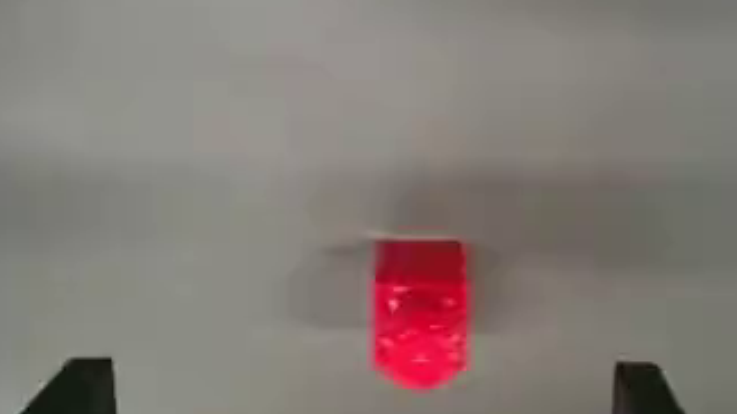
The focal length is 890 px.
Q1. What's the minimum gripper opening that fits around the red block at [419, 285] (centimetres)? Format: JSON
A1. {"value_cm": 3.0}

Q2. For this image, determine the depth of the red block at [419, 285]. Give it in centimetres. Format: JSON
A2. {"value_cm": 28.2}

